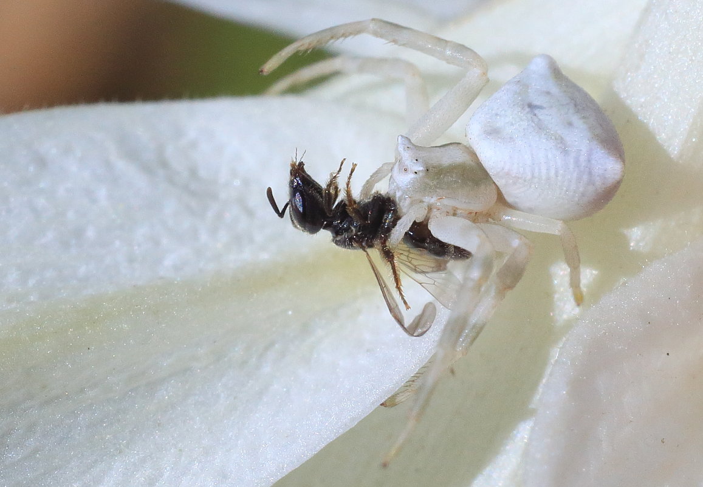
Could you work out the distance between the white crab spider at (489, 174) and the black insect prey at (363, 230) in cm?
0.5
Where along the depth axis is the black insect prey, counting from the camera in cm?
4.4
